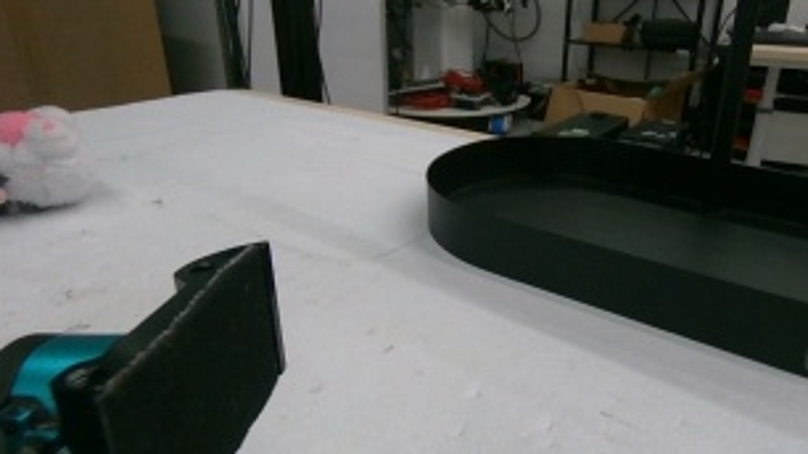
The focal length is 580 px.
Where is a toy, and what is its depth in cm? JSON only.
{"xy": [27, 143], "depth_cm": 31.1}
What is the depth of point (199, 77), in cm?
223.1
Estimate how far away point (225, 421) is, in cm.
7.2
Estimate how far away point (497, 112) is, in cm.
301.9
